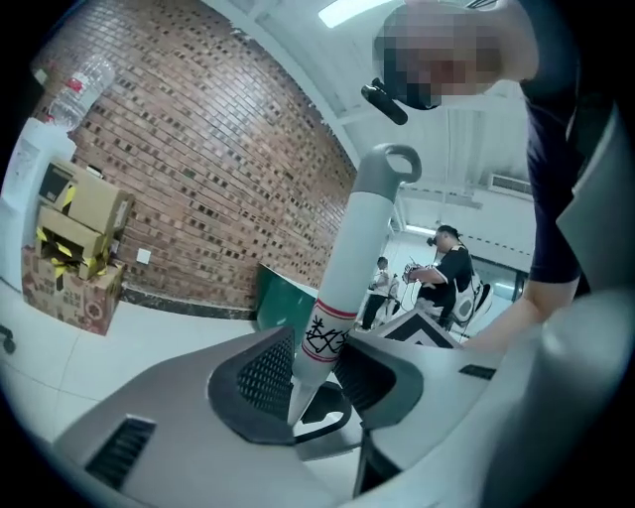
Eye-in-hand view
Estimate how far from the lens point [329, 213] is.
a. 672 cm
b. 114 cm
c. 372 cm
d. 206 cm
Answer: d
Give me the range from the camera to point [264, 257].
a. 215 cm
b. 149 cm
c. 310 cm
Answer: b
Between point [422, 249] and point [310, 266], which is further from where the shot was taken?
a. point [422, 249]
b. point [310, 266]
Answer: a
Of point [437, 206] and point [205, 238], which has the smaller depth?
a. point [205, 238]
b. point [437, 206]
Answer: a
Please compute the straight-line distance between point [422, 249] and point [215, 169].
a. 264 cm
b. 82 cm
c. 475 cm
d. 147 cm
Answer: c
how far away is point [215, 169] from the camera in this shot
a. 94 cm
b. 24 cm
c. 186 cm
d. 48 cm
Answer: a
